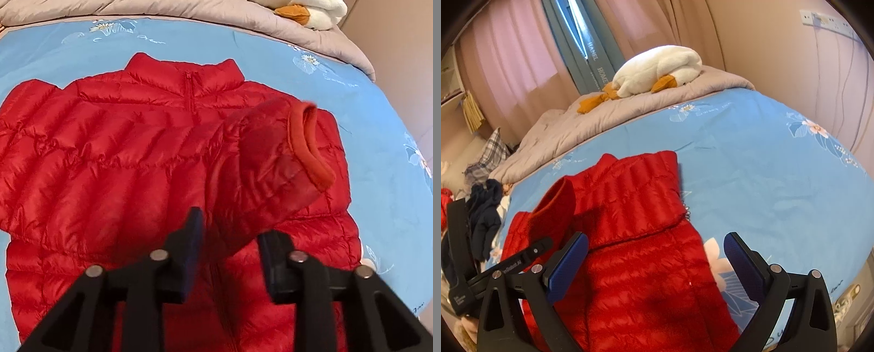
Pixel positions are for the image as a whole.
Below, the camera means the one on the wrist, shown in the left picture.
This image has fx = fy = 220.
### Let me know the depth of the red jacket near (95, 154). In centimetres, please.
17.1 centimetres.

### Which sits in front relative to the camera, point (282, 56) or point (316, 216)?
Point (316, 216).

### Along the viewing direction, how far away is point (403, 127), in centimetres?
52.0 centimetres.

